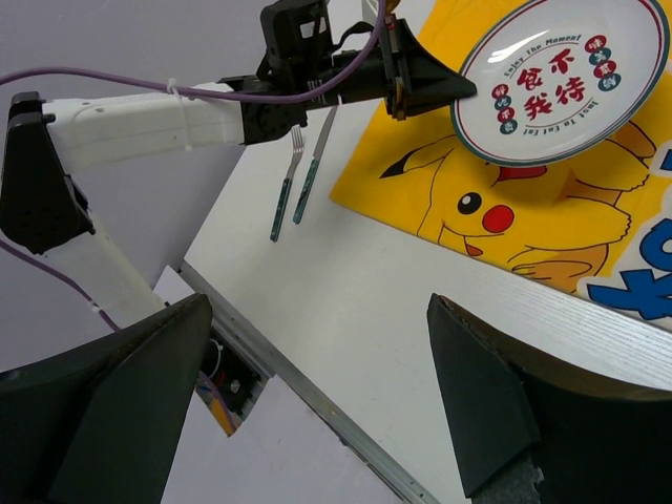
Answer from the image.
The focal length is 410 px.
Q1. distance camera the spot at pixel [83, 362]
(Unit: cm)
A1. 8.2

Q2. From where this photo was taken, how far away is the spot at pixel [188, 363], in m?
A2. 0.128

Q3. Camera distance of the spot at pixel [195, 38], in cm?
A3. 77.6

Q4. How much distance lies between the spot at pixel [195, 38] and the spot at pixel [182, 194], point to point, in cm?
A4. 30.4

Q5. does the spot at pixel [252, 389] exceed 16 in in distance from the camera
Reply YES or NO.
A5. YES

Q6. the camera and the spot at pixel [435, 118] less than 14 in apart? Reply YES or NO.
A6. NO

